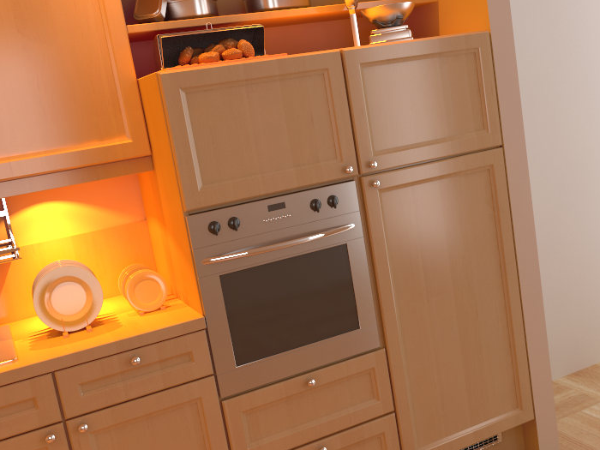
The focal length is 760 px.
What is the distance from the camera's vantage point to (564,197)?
364 cm

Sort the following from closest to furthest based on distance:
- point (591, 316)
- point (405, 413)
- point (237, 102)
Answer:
point (237, 102) < point (405, 413) < point (591, 316)

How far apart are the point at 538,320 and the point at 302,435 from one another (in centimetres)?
103

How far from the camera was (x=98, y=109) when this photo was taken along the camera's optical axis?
8.01 ft

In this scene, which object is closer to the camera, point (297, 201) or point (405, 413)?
point (297, 201)

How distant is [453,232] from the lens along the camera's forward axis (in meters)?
2.69

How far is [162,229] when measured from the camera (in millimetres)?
2633

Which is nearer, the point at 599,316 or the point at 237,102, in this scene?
the point at 237,102

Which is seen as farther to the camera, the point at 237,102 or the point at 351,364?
the point at 351,364

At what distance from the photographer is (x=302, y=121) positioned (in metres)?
2.43

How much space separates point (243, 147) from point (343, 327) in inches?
27.1

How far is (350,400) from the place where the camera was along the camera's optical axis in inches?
102

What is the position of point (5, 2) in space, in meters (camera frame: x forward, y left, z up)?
(2.32, 0.87, 0.66)

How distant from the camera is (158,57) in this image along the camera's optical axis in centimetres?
246

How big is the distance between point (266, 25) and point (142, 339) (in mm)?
1280

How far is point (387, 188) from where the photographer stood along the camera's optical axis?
256 cm

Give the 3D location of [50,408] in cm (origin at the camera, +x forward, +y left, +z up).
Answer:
(220, 70, -52)

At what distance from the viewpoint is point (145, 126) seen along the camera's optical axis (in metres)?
2.50

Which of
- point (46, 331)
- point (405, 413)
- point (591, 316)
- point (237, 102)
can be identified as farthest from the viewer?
point (591, 316)

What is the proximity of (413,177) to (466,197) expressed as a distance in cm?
24

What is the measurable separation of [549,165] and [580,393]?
1.09 meters

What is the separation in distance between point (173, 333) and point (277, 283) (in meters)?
0.36

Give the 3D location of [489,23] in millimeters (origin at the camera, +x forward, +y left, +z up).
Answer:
(2662, -675, 717)
